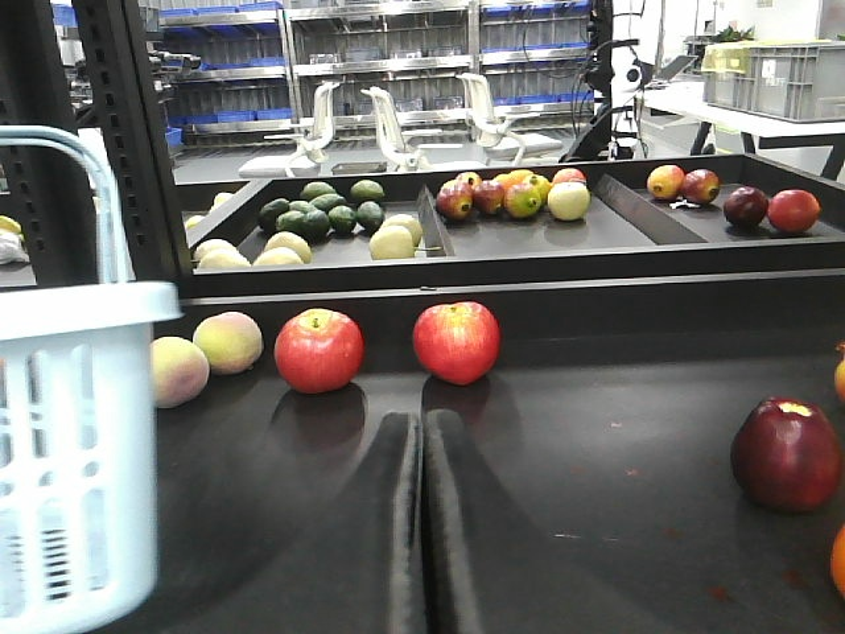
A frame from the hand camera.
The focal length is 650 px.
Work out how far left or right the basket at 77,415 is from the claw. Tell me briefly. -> Roughly 16.2 cm to the left.
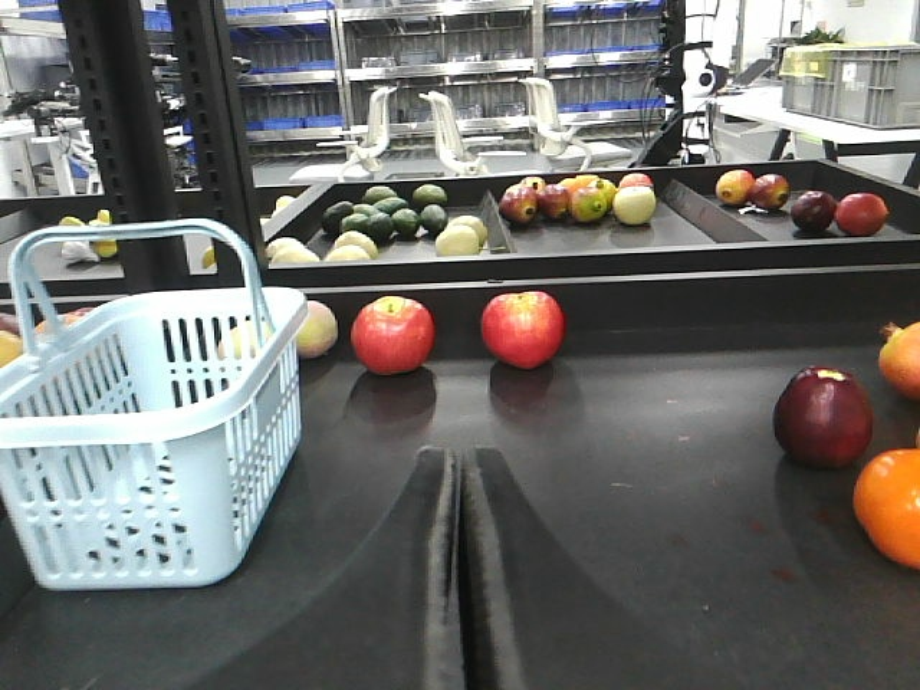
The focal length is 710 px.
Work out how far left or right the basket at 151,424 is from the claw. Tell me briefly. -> Roughly 18.5 cm to the left.
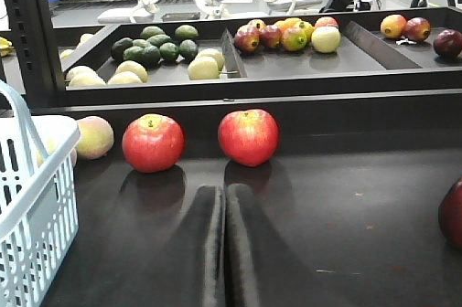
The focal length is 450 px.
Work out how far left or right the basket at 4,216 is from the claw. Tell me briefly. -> Roughly 17.3 cm to the left.
